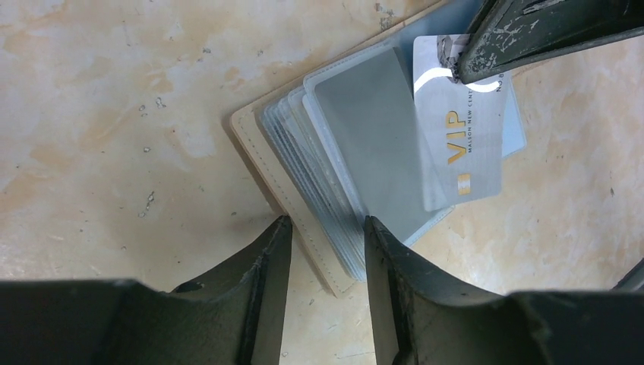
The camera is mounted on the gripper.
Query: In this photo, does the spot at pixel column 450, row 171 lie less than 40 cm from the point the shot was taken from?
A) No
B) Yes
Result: B
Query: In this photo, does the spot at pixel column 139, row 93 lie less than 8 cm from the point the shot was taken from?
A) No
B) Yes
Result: A
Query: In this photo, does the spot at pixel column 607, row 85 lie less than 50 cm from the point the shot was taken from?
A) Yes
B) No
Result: A
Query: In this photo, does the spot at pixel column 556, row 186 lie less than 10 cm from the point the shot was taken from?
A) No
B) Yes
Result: A
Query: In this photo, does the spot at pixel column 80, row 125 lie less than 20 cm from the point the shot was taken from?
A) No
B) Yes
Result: B
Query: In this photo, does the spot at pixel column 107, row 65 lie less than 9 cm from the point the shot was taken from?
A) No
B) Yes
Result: A
